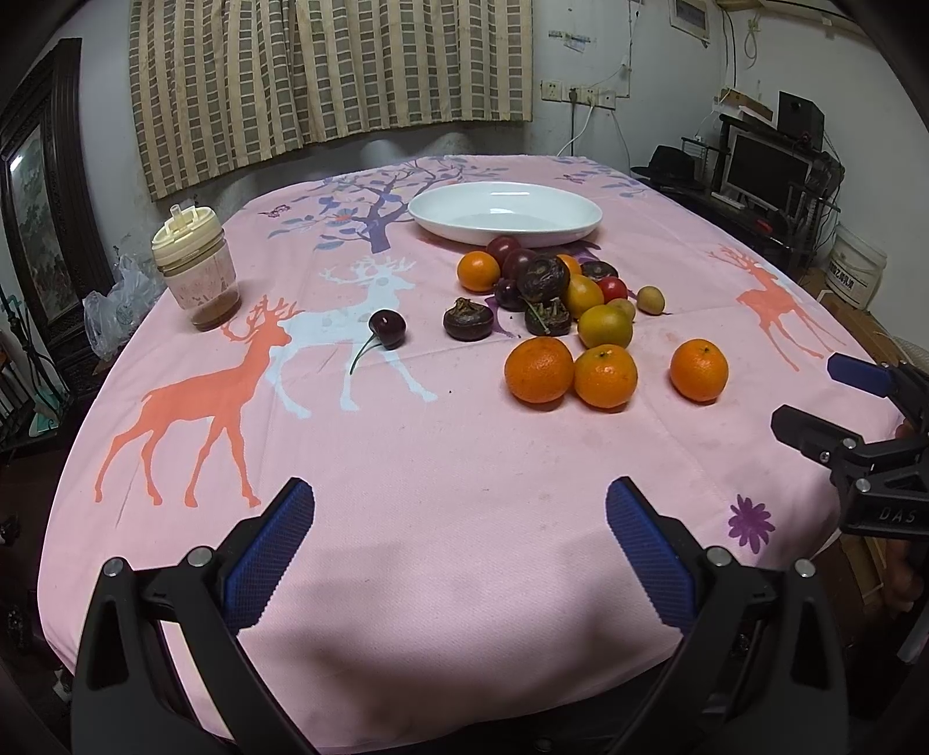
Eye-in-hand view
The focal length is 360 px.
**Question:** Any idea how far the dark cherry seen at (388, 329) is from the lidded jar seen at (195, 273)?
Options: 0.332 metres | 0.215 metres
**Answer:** 0.215 metres

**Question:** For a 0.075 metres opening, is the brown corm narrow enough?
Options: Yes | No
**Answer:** Yes

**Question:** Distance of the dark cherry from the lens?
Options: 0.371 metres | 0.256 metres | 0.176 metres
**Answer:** 0.256 metres

